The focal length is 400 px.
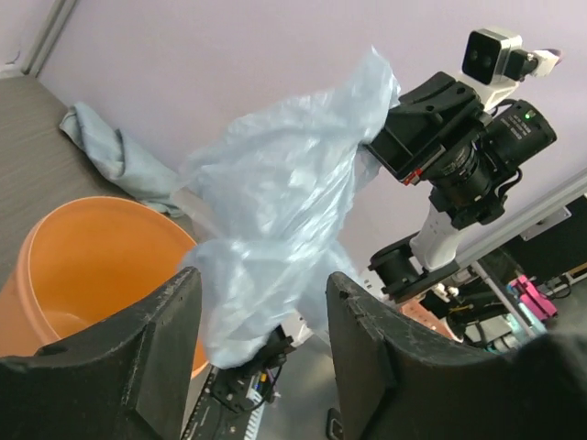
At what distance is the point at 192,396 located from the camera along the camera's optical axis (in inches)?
26.35

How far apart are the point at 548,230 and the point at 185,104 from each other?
3.008ft

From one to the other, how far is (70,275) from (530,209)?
2.918 feet

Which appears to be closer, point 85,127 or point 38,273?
point 38,273

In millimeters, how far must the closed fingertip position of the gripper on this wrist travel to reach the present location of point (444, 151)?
282

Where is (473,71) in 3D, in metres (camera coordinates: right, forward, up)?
(0.169, 0.383, 0.140)

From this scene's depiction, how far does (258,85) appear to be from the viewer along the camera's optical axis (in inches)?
33.50

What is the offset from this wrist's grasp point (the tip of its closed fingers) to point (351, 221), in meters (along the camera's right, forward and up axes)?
(0.149, 0.807, 0.016)

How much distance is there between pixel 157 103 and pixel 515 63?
0.752 meters

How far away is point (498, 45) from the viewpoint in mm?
353

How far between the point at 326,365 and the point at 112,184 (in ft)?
2.210

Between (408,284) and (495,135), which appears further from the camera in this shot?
(408,284)

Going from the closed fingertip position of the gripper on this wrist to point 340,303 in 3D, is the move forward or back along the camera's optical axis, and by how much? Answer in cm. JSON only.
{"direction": "back", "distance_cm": 3.7}

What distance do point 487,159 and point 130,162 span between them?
26.66 inches

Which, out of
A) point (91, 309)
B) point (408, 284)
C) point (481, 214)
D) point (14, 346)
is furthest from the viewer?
point (408, 284)

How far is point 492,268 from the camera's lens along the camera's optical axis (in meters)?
1.156

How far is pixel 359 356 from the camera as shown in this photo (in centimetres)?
9.0

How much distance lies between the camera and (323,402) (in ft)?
2.968

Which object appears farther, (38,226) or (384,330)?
(38,226)

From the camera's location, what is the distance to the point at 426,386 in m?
0.054

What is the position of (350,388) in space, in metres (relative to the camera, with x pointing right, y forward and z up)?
(0.014, 0.102, -0.043)

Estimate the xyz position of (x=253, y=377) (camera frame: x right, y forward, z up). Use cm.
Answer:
(-8.1, 79.3, -31.8)

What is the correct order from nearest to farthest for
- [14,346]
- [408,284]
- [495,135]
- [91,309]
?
[14,346] → [495,135] → [91,309] → [408,284]

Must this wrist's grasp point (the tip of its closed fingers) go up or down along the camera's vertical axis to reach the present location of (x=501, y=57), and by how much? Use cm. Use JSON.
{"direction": "up", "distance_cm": 16.1}

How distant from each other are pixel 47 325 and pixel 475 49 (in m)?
0.457

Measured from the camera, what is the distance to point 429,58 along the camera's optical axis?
784 millimetres

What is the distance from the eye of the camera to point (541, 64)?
359 mm
